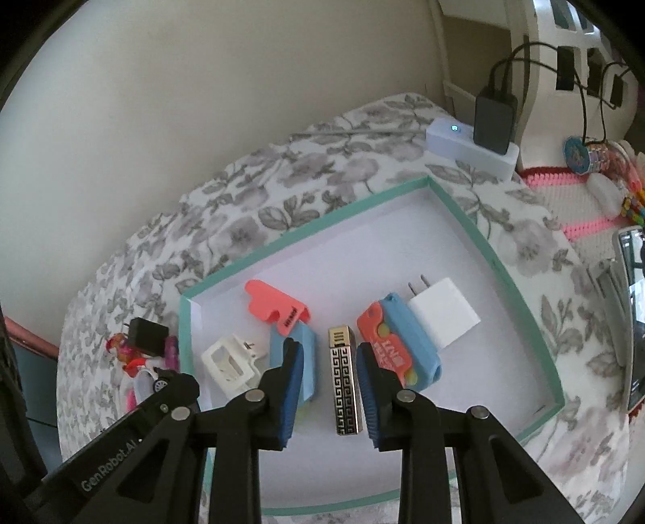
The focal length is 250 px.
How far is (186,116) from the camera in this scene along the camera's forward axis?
0.322 m

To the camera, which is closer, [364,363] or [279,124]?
[364,363]

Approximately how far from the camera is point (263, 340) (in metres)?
0.219

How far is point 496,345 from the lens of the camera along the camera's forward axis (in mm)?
153

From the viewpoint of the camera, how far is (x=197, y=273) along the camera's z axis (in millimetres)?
292

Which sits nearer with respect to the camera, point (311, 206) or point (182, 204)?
point (311, 206)

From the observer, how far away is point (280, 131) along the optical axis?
1.312ft

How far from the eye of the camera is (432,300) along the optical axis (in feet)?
0.525

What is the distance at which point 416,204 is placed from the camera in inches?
8.89

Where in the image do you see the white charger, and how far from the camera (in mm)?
(444, 319), 152 mm

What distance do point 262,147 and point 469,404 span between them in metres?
0.462

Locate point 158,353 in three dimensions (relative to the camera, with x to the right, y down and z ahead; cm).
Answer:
(-20.9, 8.6, 24.7)

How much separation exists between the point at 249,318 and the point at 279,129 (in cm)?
36.3

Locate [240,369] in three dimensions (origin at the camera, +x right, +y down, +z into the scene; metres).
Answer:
(-0.073, 0.071, 0.191)

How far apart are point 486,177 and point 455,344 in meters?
0.192

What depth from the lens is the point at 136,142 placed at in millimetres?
320

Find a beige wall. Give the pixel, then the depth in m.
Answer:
(202, 101), 0.310 m

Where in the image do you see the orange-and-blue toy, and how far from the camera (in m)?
(399, 343), 0.153 m

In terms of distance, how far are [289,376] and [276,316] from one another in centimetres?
12.0

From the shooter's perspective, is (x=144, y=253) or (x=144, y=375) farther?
(x=144, y=253)

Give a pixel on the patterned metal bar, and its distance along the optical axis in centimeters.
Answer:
[344,387], 16.0 centimeters
